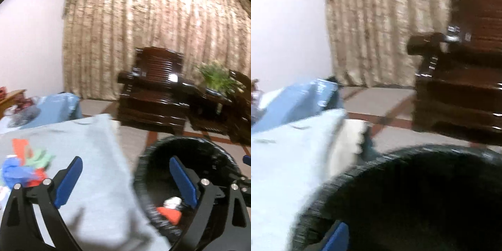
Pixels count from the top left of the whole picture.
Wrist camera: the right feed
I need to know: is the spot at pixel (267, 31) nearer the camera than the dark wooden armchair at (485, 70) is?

No.

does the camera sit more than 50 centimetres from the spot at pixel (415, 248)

No.

